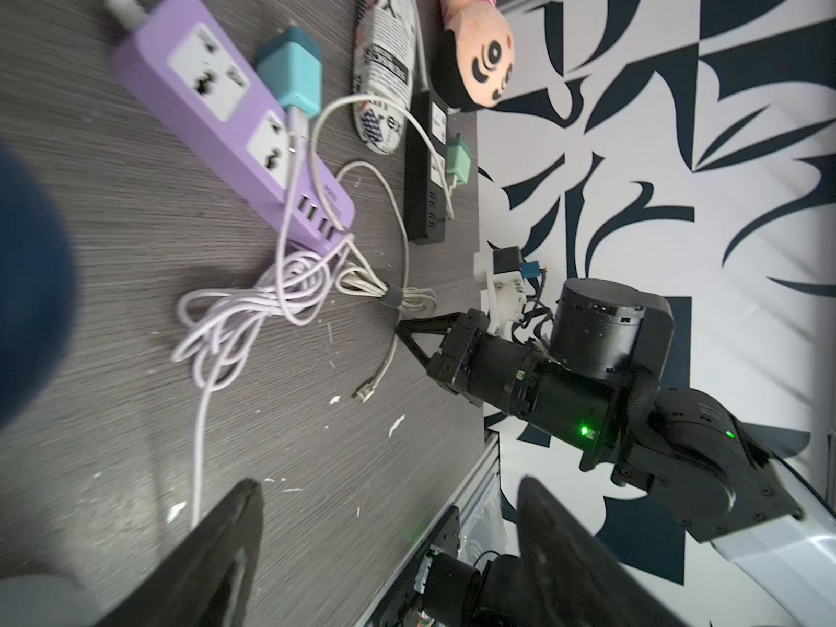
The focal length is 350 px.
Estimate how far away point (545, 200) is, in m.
0.608
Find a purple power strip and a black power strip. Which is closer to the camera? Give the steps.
Purple power strip: pixel (182, 68), depth ≈ 17.3 cm
Black power strip: pixel (422, 190), depth ≈ 39.4 cm
Comparison: 17.3 < 39.4
Closer to the camera: purple power strip
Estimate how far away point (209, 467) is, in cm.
21.8
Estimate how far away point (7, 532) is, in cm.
14.7
